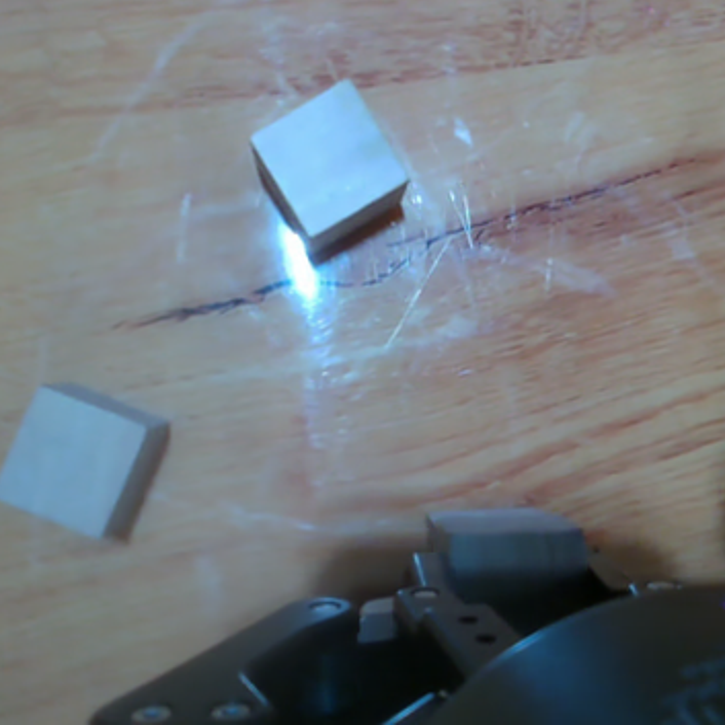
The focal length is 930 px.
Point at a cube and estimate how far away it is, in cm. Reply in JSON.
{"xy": [333, 173], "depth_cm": 23.2}
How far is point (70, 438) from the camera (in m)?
0.229
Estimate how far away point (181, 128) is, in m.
0.262
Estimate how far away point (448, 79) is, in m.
0.263
